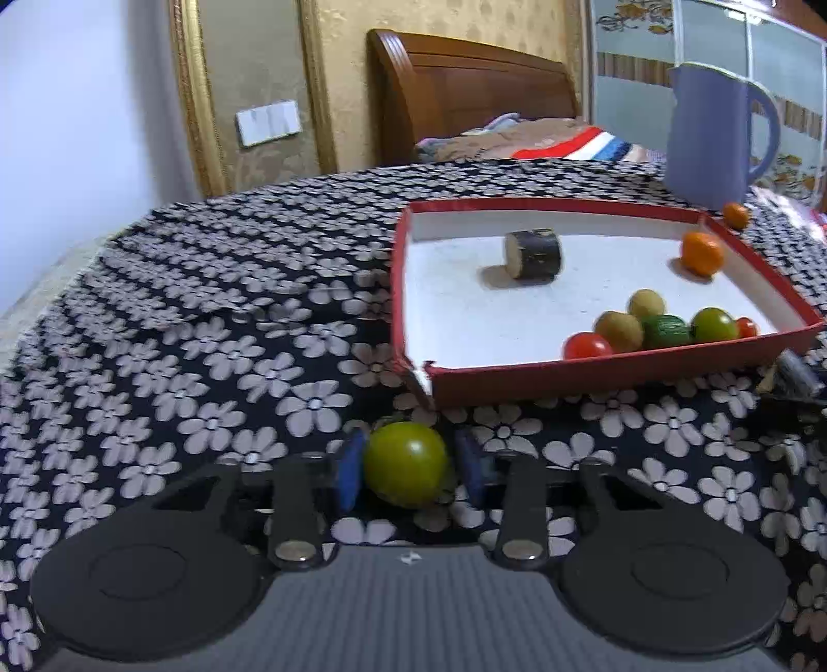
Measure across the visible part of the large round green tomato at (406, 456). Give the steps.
Actual size ≈ 3.1 cm
Edge pixels: (392, 504), (417, 423)
Size in pixels = √((417 - 392)² + (504 - 423)²) = 85 px
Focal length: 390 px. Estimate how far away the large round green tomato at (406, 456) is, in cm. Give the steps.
Depth = focal length · actual size / size in pixels = 390 · 3.1 / 85 = 14.2 cm
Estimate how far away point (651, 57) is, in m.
2.143
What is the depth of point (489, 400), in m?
0.179
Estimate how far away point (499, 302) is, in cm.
25.1
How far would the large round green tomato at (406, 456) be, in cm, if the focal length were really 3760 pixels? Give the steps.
Depth = focal length · actual size / size in pixels = 3760 · 3.1 / 85 = 137.1 cm
